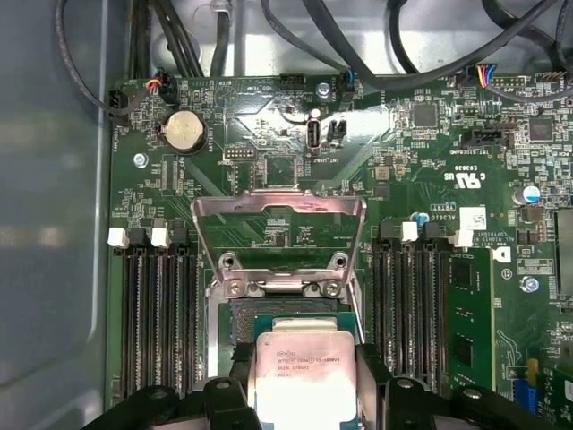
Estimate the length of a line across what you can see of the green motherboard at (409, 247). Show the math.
True size: about 20.9 cm
Endpoints: (129, 239), (567, 253)
Apparent size = sqrt((567 - 129)^2 + (253 - 239)^2) = 438 px
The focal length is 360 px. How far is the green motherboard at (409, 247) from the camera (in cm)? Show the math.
Distance = focal length * true size / apparent size = 360 * 20.9 / 438 = 17.2 cm
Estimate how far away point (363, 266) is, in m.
0.176
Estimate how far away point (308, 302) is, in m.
0.164
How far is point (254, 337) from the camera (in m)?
0.157
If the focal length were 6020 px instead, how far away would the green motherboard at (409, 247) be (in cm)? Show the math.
Distance = focal length * true size / apparent size = 6020 * 20.9 / 438 = 287.3 cm
